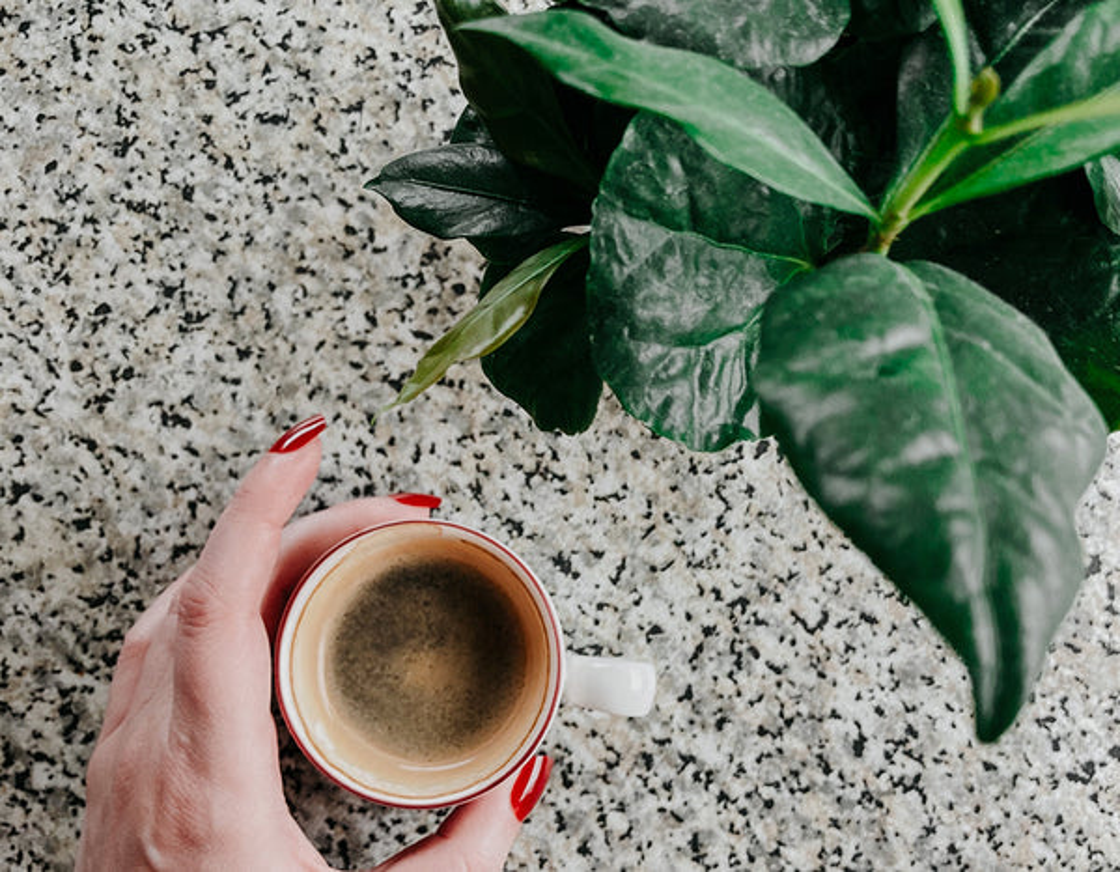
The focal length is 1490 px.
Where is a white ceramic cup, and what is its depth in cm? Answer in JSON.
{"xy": [504, 740], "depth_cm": 34.2}
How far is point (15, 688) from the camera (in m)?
0.362
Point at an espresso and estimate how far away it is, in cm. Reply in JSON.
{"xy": [426, 658], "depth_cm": 35.7}
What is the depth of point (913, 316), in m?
0.214
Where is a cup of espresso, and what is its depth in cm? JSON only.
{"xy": [430, 665], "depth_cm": 35.7}
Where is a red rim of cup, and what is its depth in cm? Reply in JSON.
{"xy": [512, 759], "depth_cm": 32.0}
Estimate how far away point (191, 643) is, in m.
0.314
